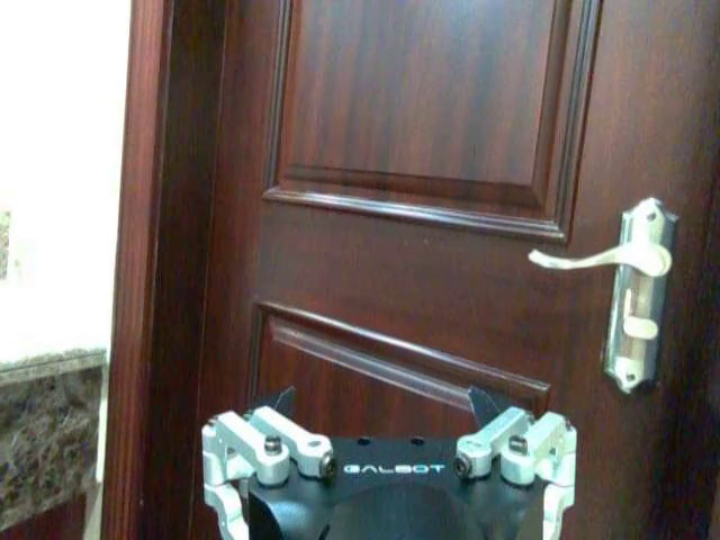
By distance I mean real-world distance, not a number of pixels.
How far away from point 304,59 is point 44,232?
561 millimetres

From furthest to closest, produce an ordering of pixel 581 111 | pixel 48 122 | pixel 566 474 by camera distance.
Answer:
pixel 48 122
pixel 581 111
pixel 566 474

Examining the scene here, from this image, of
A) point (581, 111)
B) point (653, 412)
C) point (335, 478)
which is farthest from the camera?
point (581, 111)

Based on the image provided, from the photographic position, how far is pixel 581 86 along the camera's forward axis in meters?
0.39

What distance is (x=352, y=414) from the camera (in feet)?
1.72

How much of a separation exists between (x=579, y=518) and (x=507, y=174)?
0.30 metres

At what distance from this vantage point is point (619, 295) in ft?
1.21

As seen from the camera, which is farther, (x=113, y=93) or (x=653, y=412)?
(x=113, y=93)

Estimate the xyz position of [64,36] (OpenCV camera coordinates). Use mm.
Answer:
(-568, -340, 691)

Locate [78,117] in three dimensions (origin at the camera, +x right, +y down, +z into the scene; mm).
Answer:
(-523, -217, 665)

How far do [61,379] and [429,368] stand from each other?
552 mm

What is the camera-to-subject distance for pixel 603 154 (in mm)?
384

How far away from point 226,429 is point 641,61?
456 millimetres

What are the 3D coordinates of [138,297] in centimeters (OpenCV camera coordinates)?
(-35.0, 2.6, 56.6)

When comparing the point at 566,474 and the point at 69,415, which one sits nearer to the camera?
the point at 566,474

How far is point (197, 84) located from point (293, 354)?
0.36m

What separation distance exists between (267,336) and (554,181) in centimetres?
44.2

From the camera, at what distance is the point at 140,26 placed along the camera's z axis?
54.6cm

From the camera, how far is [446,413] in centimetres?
46.2

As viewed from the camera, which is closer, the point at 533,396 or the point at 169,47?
the point at 533,396

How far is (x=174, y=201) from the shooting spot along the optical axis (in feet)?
1.92

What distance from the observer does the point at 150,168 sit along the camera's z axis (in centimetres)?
55.1

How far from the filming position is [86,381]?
58.3cm
